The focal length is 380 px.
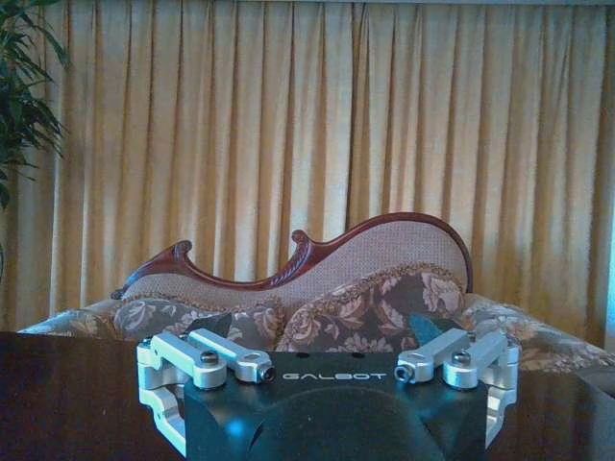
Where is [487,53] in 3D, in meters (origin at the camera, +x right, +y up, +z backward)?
(1.121, 1.089, -2.268)

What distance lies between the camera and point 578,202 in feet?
7.373

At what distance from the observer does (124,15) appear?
7.726 feet

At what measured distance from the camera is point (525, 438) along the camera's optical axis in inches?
15.89

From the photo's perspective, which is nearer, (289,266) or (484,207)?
(289,266)

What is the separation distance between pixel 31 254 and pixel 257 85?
5.986 ft

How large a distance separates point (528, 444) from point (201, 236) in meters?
2.160

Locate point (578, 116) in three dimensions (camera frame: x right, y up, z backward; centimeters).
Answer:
(166.0, 69.6, -224.4)

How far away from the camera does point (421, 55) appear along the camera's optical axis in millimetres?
2297

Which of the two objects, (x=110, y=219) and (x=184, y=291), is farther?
(x=110, y=219)

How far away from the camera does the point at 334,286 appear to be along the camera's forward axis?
170.4 centimetres

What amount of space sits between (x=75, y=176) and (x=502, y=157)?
268.5cm

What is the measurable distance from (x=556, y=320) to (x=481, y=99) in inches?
55.86

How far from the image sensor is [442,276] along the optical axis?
150.2cm

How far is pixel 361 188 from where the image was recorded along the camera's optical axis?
7.623 feet

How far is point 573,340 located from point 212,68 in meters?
2.276

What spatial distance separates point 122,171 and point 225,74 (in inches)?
35.32

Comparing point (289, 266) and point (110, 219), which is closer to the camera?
point (289, 266)

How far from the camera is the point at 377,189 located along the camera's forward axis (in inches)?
91.46

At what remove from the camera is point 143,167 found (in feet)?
7.805

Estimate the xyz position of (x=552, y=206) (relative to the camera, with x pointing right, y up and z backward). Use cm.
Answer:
(151.9, 15.9, -227.6)
